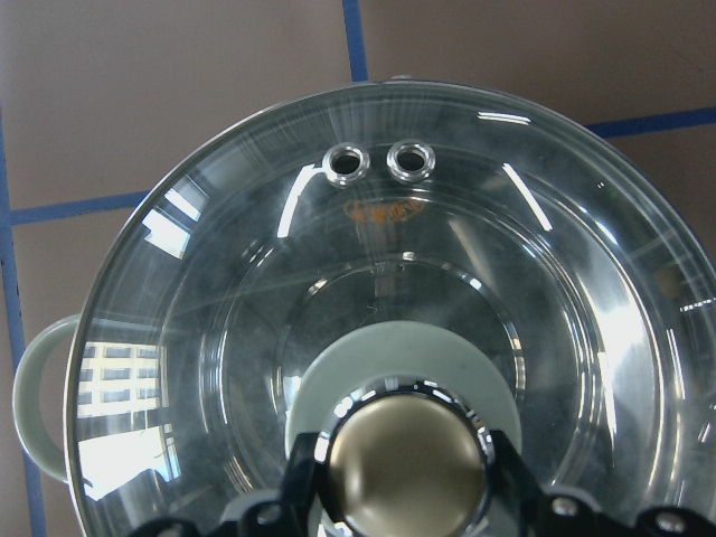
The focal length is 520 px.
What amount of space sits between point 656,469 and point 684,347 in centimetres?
4.9

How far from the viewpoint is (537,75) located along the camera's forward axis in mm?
320

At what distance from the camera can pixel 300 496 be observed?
0.119 metres

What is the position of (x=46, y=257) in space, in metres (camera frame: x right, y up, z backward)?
(-0.208, 0.005, -0.336)

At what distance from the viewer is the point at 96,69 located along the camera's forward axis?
339 mm

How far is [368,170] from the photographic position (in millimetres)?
204

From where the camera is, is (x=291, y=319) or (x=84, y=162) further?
(x=84, y=162)

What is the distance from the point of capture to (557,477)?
224 millimetres

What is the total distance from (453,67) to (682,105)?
141 mm

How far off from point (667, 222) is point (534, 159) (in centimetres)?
5.0

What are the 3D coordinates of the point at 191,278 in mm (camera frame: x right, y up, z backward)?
(-69, -5, -207)

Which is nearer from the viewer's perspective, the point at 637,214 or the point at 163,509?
the point at 637,214

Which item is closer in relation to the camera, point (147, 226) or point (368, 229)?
point (147, 226)

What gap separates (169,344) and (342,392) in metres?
0.091

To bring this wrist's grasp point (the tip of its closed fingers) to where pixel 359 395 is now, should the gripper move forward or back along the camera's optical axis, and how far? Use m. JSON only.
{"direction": "back", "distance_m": 0.023}

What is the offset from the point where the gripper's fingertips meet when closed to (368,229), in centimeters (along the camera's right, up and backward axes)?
(-0.9, 7.6, -6.7)

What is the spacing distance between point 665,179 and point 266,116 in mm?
249

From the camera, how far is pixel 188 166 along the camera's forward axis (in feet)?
0.629

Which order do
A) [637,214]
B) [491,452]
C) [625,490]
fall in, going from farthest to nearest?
[625,490] → [637,214] → [491,452]

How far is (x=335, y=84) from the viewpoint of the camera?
0.327 meters

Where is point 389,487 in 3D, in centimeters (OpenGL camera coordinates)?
(0.6, -5.5, -12.7)

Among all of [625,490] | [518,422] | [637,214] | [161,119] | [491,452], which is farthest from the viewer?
[161,119]

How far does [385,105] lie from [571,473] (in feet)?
0.561

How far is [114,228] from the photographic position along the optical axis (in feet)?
1.096

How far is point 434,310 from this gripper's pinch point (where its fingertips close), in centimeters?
9.5

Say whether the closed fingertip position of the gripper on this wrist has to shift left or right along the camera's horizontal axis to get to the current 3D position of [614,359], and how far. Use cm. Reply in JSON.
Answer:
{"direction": "right", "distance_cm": 8.8}

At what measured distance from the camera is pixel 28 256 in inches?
13.27
